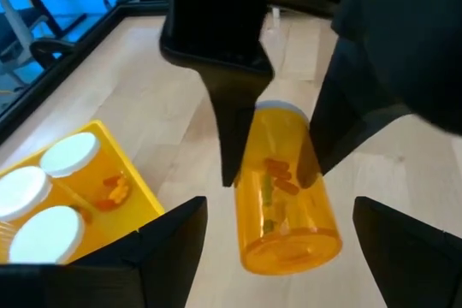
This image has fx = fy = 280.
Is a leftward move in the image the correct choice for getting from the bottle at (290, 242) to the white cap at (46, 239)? Yes
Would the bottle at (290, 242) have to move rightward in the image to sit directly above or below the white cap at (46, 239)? No
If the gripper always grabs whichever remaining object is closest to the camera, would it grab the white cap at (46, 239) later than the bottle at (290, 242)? Yes
